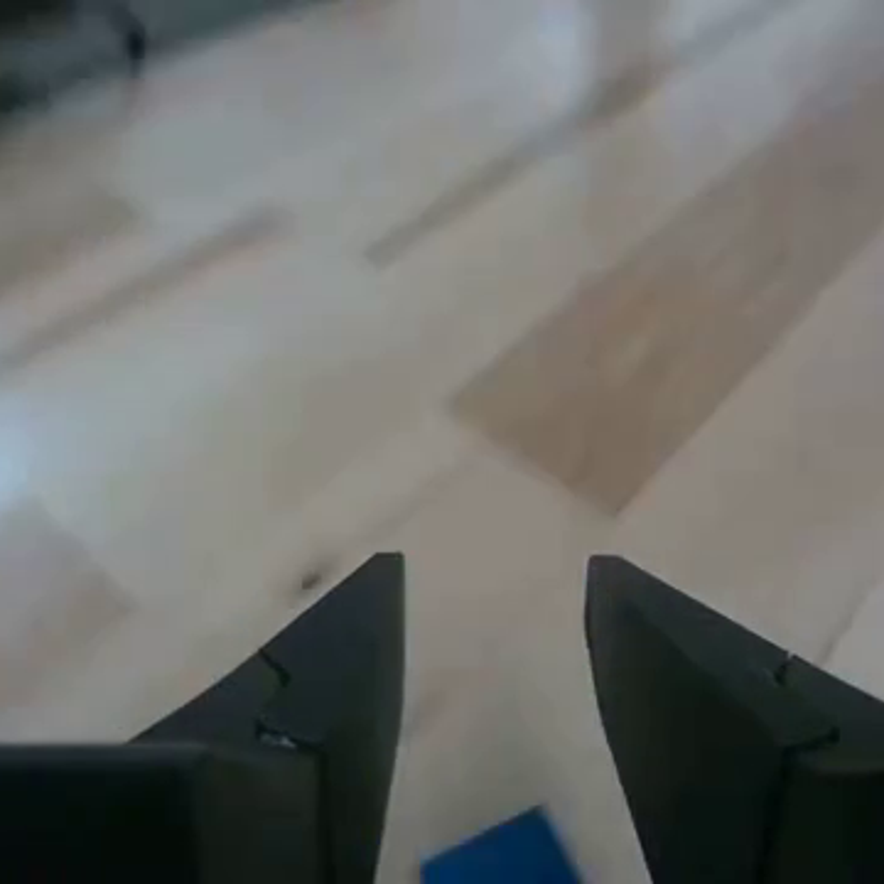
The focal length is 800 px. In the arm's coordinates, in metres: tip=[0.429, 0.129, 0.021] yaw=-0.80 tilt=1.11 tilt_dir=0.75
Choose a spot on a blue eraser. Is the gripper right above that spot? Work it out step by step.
Blue eraser: pixel (509, 845)
Going straight down, the gripper lands at: (474, 702)
Offset right in the picture ≈ 0.005 m
Offset up in the picture ≈ -0.023 m
Picture right, in the arm's axes = (cos(yaw), sin(yaw)) = (cos(-0.80), sin(-0.80)) = (0.697, -0.717)
Picture up, in the arm's axes = (-sin(yaw), cos(yaw)) = (0.717, 0.697)
Move = offset right × picture right + offset up × picture up = 0.005 × (0.697, -0.717) + (-0.023) × (0.717, 0.697) = (-0.013, -0.020) m
Goal = tip + move = (0.429, 0.129) + (-0.013, -0.020) = (0.416, 0.109) m
Distance to move = √((-0.013)² + (-0.020)²) = 0.024 m
Lined up (within 0.02 m)? 0.024 ≥ 0.02, so no
